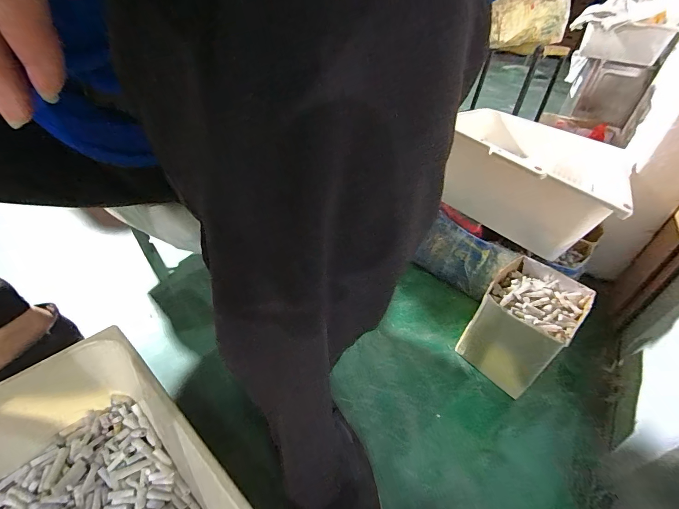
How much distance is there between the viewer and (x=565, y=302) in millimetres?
435

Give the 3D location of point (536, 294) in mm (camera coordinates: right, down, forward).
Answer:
(269, 55, 438)

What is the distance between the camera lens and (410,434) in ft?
1.310

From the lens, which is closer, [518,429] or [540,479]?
[540,479]

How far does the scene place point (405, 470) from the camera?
14.40 inches

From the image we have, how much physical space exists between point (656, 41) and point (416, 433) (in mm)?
1502

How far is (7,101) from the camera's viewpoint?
11.8cm

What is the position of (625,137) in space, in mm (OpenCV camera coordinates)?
(1045, -430, 1178)

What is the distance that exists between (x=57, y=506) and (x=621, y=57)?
1874 millimetres

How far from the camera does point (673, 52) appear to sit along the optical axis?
3.378 ft

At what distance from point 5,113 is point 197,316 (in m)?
0.415

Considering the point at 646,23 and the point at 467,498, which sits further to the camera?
the point at 646,23

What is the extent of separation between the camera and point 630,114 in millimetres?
1217

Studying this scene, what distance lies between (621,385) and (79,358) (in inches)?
25.70

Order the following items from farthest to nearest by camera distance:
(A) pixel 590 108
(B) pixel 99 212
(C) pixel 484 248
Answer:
(A) pixel 590 108 → (B) pixel 99 212 → (C) pixel 484 248

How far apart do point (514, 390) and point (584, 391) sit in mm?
109

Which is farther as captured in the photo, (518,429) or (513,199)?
(513,199)

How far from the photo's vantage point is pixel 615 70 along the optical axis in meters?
1.235

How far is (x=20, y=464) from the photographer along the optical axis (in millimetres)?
312

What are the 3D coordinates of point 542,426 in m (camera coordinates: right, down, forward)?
(0.266, 0.226, 0.422)

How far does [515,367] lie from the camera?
1.411 ft

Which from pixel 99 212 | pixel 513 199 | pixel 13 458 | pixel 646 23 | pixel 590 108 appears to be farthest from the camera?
pixel 590 108

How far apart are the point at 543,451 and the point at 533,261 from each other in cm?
25.7
